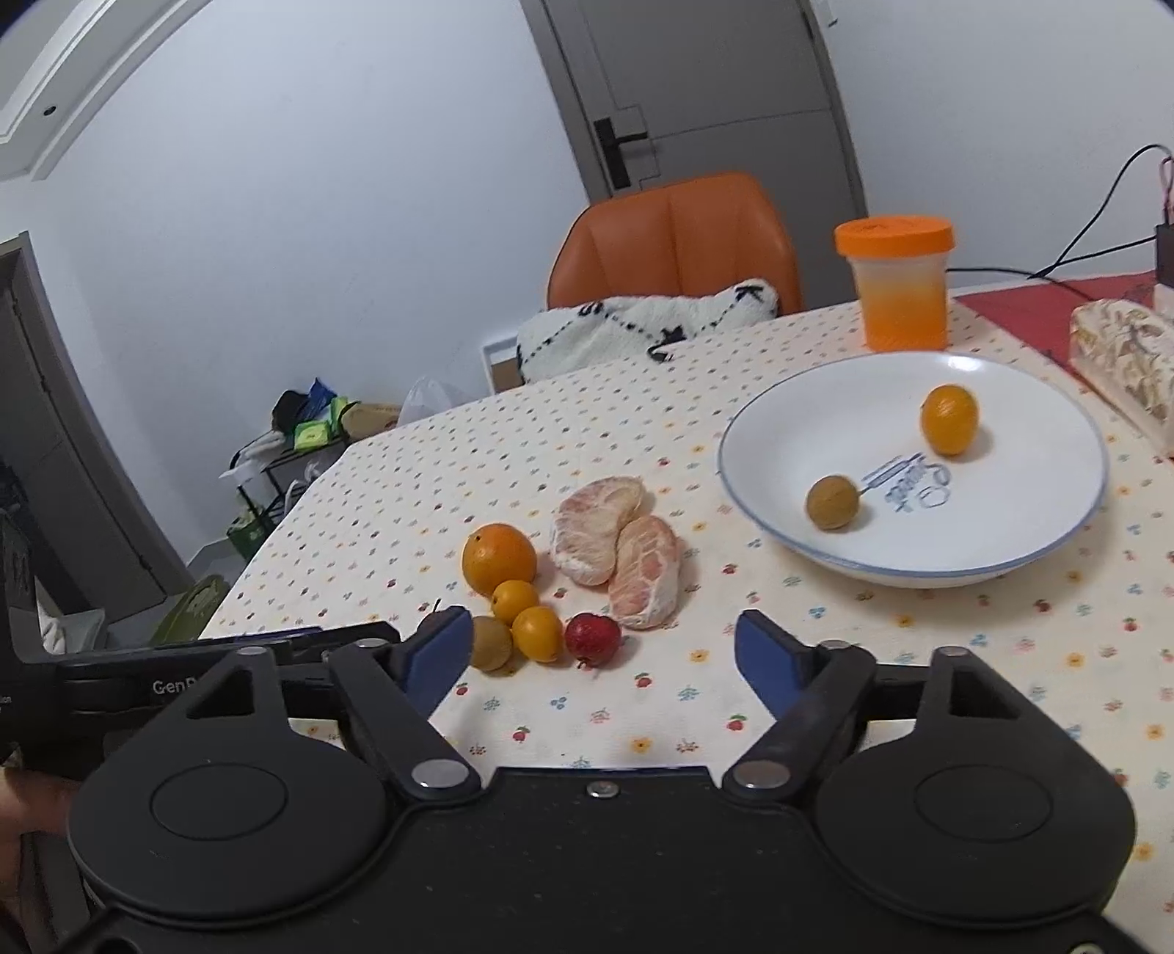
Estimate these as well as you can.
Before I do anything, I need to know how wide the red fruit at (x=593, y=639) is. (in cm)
approx. 2.6 centimeters
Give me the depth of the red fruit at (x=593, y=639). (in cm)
approx. 22.9 centimeters
